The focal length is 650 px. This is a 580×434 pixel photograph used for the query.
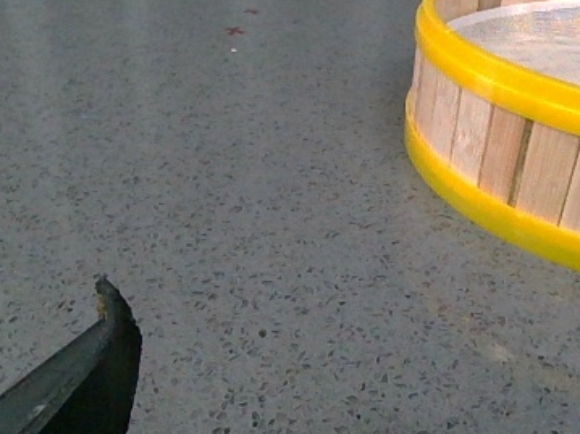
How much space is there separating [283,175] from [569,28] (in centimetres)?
20.5

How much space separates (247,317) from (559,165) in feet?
0.39

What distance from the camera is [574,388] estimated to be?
0.603 ft

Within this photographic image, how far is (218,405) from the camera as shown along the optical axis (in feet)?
0.60

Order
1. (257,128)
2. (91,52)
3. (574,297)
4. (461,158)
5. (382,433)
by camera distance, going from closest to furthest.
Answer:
(382,433), (574,297), (461,158), (257,128), (91,52)

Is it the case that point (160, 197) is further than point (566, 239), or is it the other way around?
point (160, 197)

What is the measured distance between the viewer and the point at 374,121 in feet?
1.10

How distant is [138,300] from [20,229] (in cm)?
6.7

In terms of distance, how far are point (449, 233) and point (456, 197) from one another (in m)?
0.02

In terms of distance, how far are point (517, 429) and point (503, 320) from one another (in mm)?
44

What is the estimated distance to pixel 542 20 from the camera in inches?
14.26

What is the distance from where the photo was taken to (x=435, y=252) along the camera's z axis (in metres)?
0.24

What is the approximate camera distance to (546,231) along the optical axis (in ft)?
0.75

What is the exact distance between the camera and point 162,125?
330mm

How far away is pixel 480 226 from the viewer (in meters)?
0.25

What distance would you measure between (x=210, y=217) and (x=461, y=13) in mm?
181

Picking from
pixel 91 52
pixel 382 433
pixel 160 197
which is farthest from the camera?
pixel 91 52

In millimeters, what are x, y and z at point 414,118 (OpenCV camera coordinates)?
(57, -45, 291)

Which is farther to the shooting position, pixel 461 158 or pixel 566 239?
pixel 461 158

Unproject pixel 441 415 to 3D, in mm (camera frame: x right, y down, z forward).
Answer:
(42, 55, 177)

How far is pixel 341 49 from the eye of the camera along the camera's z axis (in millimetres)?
427

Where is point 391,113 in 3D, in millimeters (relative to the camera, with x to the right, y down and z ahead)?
(55, -56, 342)

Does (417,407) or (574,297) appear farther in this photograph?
(574,297)
